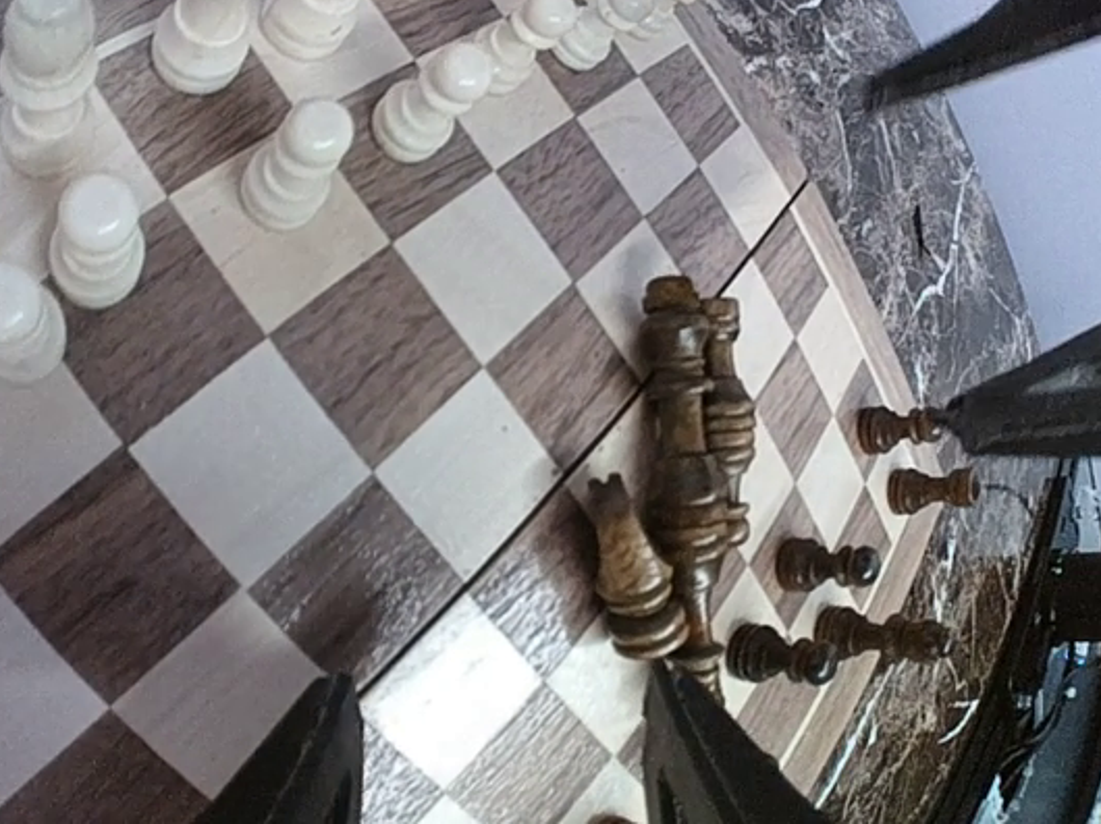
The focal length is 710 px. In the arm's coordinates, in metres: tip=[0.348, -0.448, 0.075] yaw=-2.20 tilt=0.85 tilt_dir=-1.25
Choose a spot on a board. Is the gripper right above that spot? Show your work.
Board: at (308, 459)
Where the gripper would land: (407, 666)
Gap right in the image ≈ -0.018 m
Gap up in the image ≈ 0.037 m
Image right, in the arm's axes = (cos(yaw), sin(yaw)) = (cos(-2.20), sin(-2.20)) = (-0.589, -0.808)
Image up, in the arm's axes = (-sin(yaw), cos(yaw)) = (0.808, -0.589)
Move = gap right × image right + gap up × image up = -0.018 × (-0.589, -0.808) + 0.037 × (0.808, -0.589) = (0.040, -0.007) m
Goal = tip + move = (0.348, -0.448) + (0.040, -0.007) = (0.388, -0.455) m
Length of the move = √(0.040² + (-0.007)²) = 0.041 m
Lined up (within 0.02 m)? 0.041 ≥ 0.02, so no
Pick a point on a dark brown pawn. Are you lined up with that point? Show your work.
Dark brown pawn: at (807, 563)
Where the gripper would land: (407, 666)
Gap right in the image ≈ 0.112 m
Gap up in the image ≈ 0.008 m
Image right, in the arm's axes = (cos(yaw), sin(yaw)) = (cos(-2.20), sin(-2.20)) = (-0.589, -0.808)
Image up, in the arm's axes = (-sin(yaw), cos(yaw)) = (0.808, -0.589)
Move = gap right × image right + gap up × image up = 0.112 × (-0.589, -0.808) + 0.008 × (0.808, -0.589) = (-0.060, -0.095) m
Goal = tip + move = (0.348, -0.448) + (-0.060, -0.095) = (0.288, -0.543) m
Length of the move = √((-0.060)² + (-0.095)²) = 0.112 m
Lined up (within 0.02 m)? 0.112 ≥ 0.02, so no
